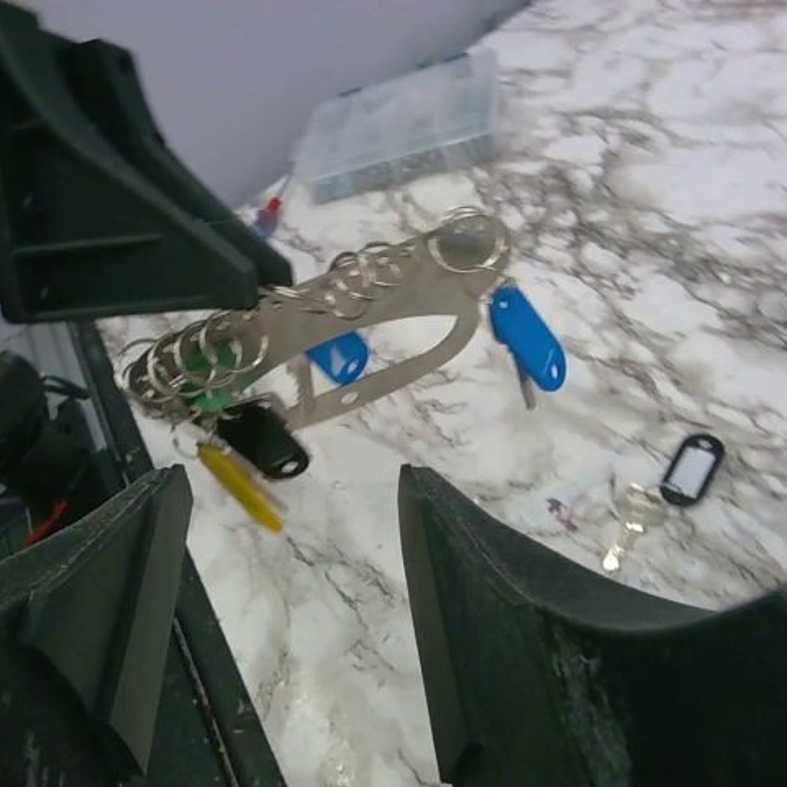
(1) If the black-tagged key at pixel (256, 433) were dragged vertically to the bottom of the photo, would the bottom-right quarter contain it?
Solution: no
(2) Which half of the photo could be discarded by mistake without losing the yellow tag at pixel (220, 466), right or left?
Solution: right
